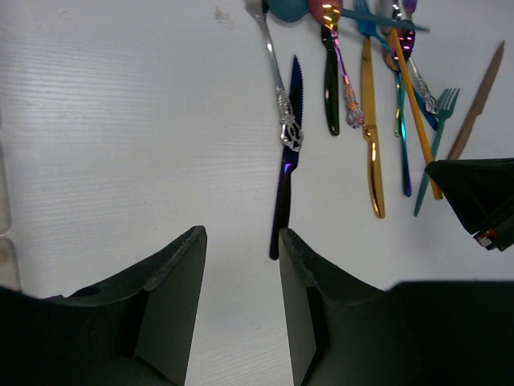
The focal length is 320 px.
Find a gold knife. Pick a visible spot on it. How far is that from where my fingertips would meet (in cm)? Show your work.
Where the fingertips would meet: pixel (242, 233), depth: about 14.9 cm
Gold knife: pixel (370, 132), depth: about 36.7 cm
Forward = object depth - fingertip depth = 36.7 - 14.9 = 21.8 cm
Right of the fingertips: about 14.3 cm
Down from the fingertips: about -9.4 cm
Distance = sqrt(forward^2 + right^2 + down^2) = sqrt(21.8^2 + 14.3^2 + (-9.4)^2) = 27.7 cm
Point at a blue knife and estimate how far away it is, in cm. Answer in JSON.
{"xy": [290, 157], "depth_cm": 32.8}
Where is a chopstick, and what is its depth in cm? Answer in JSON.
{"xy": [402, 59], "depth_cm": 35.6}
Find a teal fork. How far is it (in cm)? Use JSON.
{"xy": [446, 102], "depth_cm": 41.3}
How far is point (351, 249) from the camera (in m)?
0.370
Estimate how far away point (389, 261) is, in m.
0.394
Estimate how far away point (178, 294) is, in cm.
10.1
